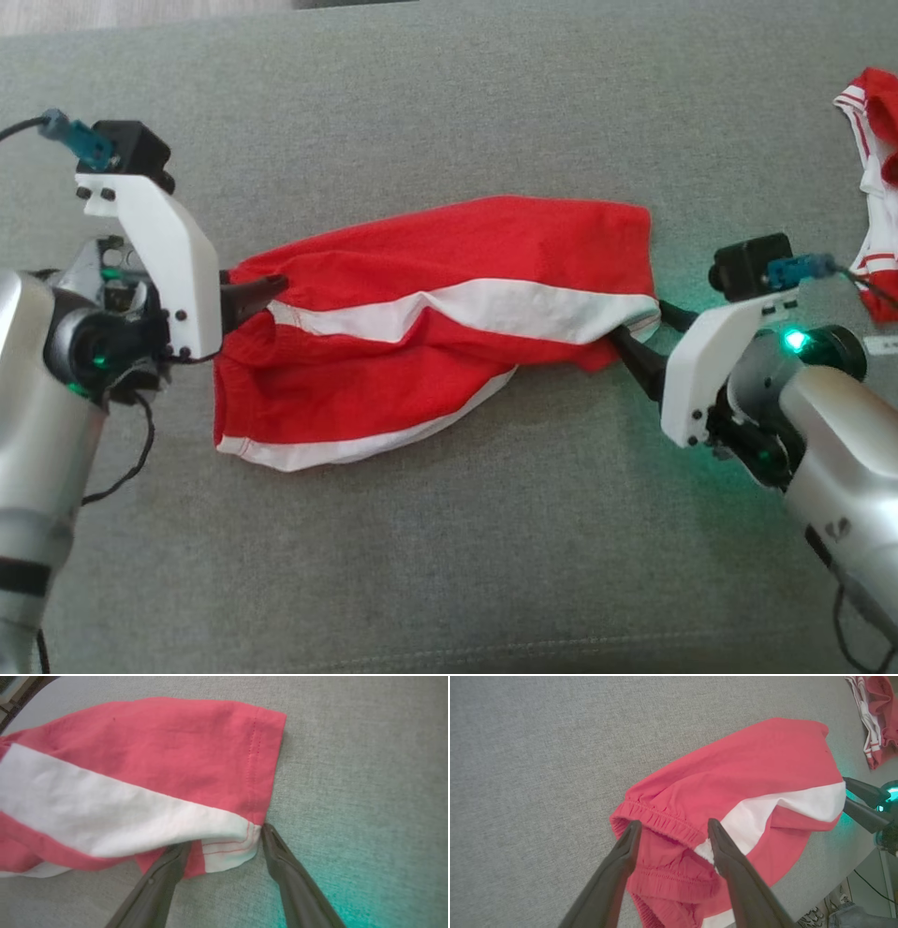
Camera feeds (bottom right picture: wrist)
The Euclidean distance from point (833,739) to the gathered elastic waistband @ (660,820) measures 12.6 in.
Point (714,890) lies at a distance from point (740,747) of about 5.0 in.
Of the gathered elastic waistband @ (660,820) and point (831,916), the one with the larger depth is point (831,916).
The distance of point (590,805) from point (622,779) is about 1.4 in.
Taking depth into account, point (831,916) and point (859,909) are 4.1 in apart.
